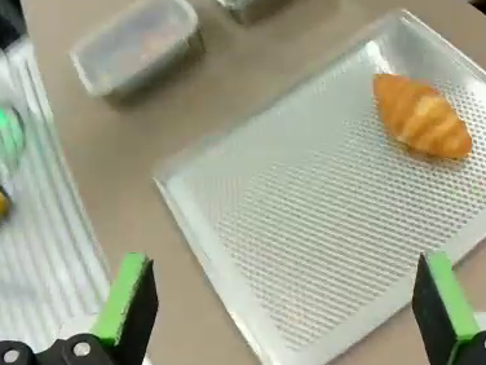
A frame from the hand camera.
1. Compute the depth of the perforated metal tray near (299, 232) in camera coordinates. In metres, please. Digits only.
0.506
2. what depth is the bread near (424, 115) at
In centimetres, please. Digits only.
49.4
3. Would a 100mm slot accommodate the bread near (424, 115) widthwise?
Yes
